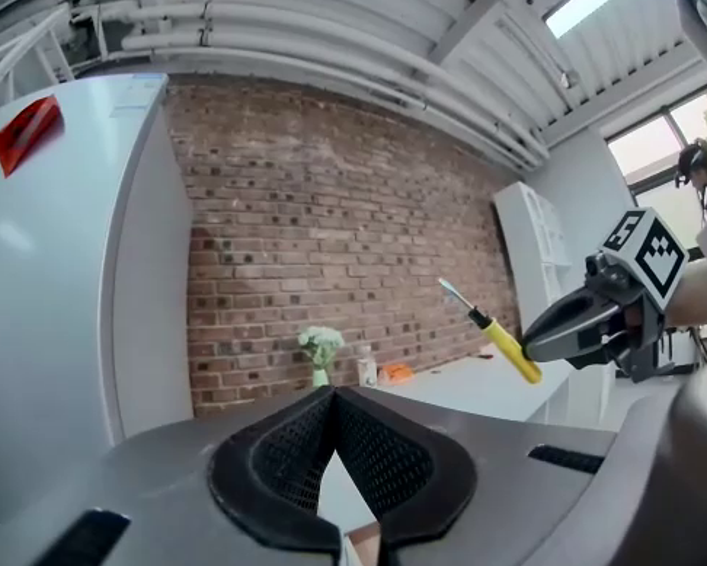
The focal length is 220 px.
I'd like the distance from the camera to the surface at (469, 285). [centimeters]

138.3

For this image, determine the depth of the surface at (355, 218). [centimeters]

108.4

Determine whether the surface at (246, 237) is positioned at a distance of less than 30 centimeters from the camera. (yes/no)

no

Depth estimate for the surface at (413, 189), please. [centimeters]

132.1

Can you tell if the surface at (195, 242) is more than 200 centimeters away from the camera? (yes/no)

no

